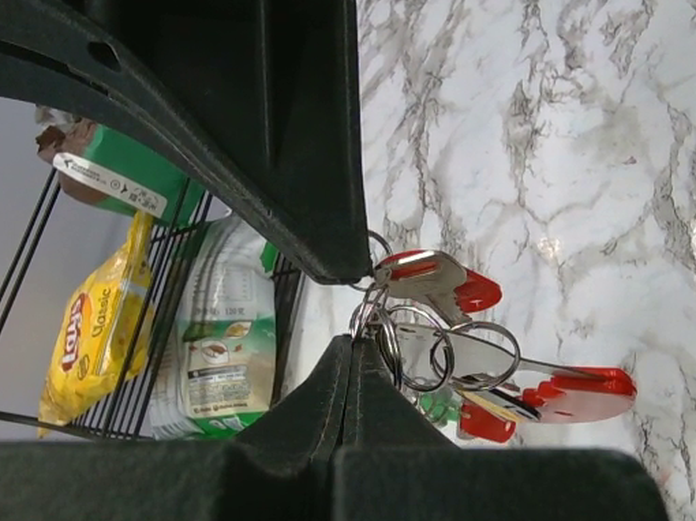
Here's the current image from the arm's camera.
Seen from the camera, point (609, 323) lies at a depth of 0.348 m.
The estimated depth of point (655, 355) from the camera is 0.319 m.
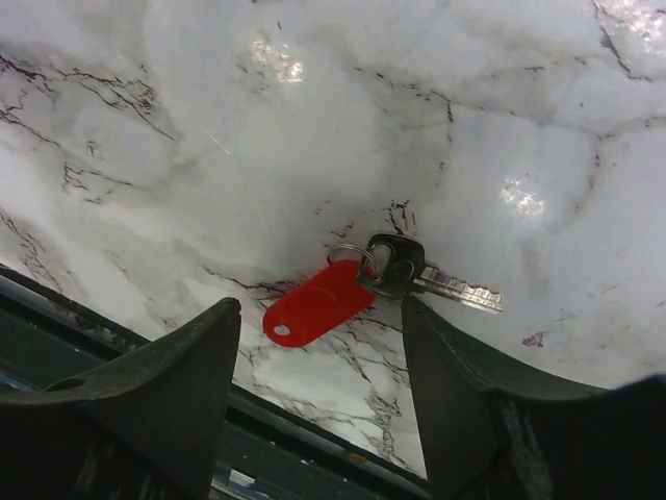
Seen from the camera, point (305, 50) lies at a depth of 0.110 m.
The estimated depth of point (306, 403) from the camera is 0.197 m.
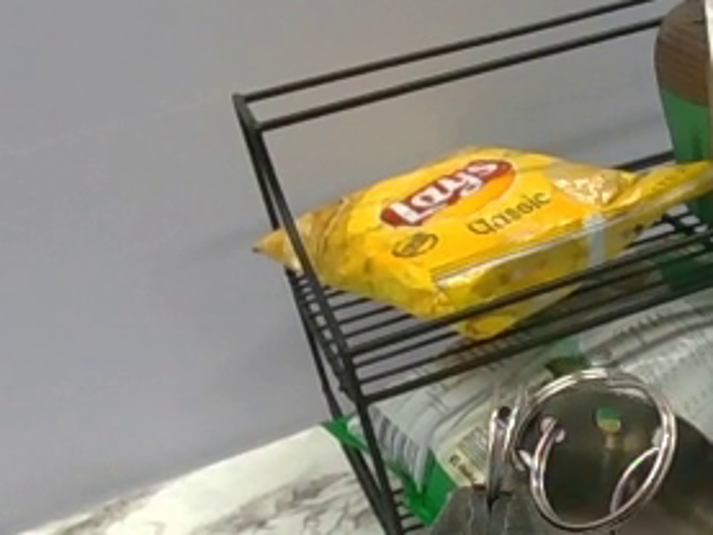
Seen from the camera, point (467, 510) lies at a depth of 0.133 m.
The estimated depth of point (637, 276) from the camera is 0.520 m.
